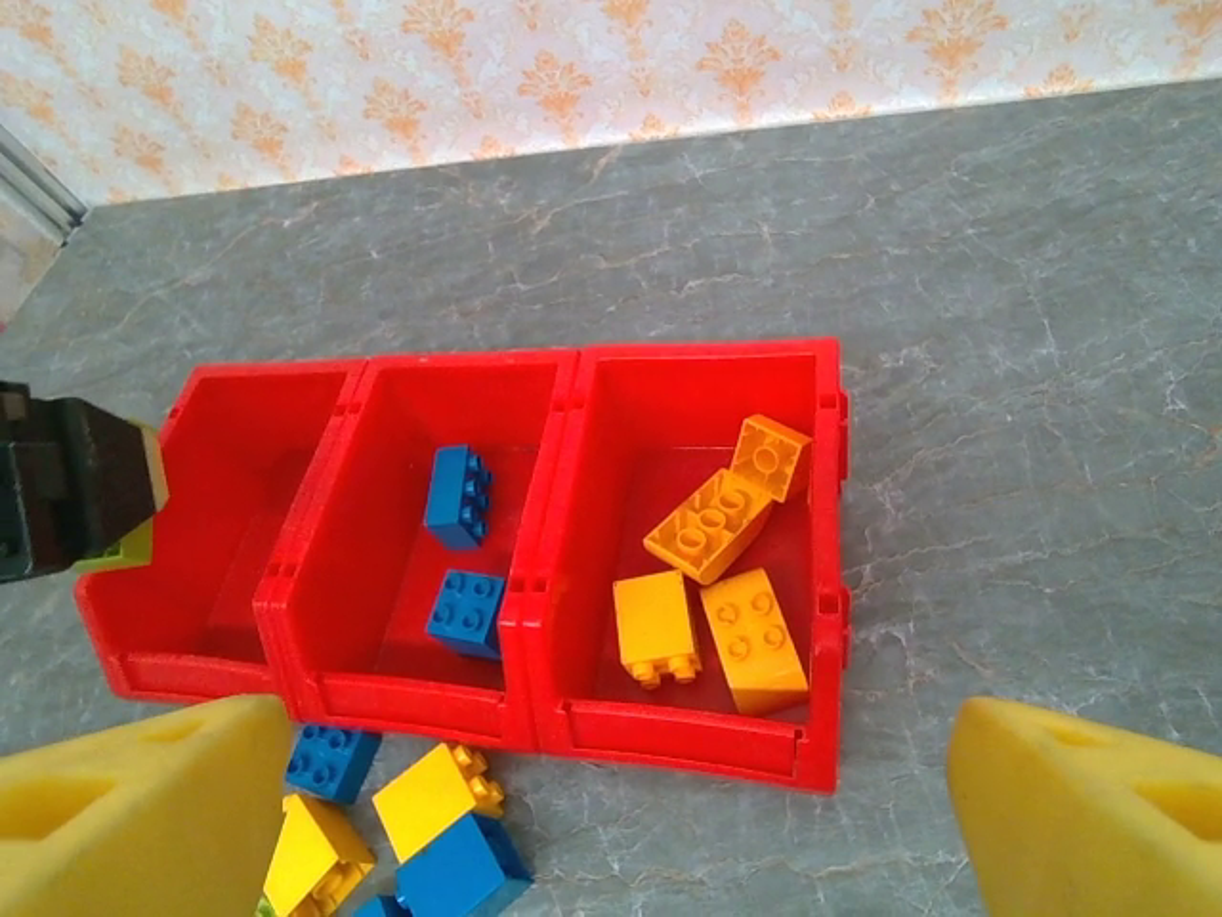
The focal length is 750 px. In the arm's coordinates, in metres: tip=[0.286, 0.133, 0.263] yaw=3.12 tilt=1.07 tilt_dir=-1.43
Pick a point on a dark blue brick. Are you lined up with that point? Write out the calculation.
Dark blue brick: at (464, 610)
Spot straight below the gripper: (795, 882)
Offset right in the picture: about -0.133 m
Offset up in the picture: about 0.109 m
Picture right, in the arm's axes = (cos(yaw), sin(yaw)) = (cos(3.12), sin(3.12)) = (-1.000, 0.022)
Picture up, in the arm's axes = (-sin(yaw), cos(yaw)) = (-0.022, -1.000)
Move = offset right * picture right + offset up * picture up = -0.133 * (-1.000, 0.022) + 0.109 * (-0.022, -1.000) = (0.131, -0.112) m
Goal = tip + move = (0.286, 0.133) + (0.131, -0.112) = (0.417, 0.021) m
Length of the move = sqrt(0.131^2 + (-0.112)^2) = 0.172 m
Lined up (within 0.02 m)? 0.172 >= 0.02, so no
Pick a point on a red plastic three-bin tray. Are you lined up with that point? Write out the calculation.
Red plastic three-bin tray: at (291, 581)
Spot straight below the gripper: (795, 882)
Offset right in the picture: about -0.200 m
Offset up in the picture: about 0.115 m
Picture right, in the arm's axes = (cos(yaw), sin(yaw)) = (cos(3.12), sin(3.12)) = (-1.000, 0.022)
Picture up, in the arm's axes = (-sin(yaw), cos(yaw)) = (-0.022, -1.000)
Move = offset right * picture right + offset up * picture up = -0.200 * (-1.000, 0.022) + 0.115 * (-0.022, -1.000) = (0.197, -0.119) m
Goal = tip + move = (0.286, 0.133) + (0.197, -0.119) = (0.483, 0.014) m
Length of the move = sqrt(0.197^2 + (-0.119)^2) = 0.230 m
Lined up (within 0.02 m)? 0.230 >= 0.02, so no
